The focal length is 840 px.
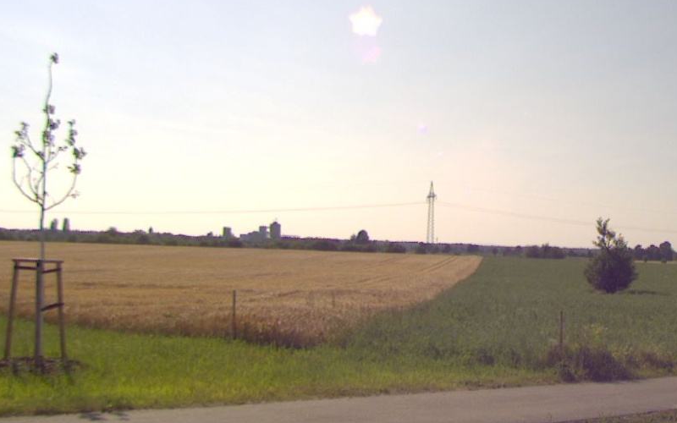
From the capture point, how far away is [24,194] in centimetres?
1520

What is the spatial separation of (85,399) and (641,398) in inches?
314

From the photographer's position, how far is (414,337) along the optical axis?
64.7ft

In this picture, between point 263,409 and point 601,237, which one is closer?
point 263,409

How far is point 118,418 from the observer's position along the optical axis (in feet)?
33.5

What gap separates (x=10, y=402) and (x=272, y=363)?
19.9 feet

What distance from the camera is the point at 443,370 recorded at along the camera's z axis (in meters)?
15.6

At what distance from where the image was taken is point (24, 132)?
50.7 ft

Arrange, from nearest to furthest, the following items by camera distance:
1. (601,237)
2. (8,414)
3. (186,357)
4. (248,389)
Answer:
(8,414) < (248,389) < (186,357) < (601,237)

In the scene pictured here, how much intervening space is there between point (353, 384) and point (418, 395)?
3.90 ft

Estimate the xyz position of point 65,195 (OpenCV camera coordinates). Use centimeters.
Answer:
(-444, -22, 1542)

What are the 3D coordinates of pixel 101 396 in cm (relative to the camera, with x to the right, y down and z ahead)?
(-294, 231, 1154)

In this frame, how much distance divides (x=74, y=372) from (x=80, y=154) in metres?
3.51

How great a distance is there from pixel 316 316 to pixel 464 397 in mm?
9762

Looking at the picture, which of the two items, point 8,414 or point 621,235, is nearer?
point 8,414

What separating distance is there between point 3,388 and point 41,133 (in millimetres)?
4551

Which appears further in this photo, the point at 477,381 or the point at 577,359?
the point at 577,359

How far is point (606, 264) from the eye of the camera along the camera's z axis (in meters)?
71.6

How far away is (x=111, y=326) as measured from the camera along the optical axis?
22.7 m

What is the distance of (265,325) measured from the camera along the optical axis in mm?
19891

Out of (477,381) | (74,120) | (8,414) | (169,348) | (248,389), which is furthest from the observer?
(169,348)

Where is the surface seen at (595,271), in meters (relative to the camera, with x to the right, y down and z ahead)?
(22.93, 5.17, 72.50)

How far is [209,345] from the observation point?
1914 centimetres
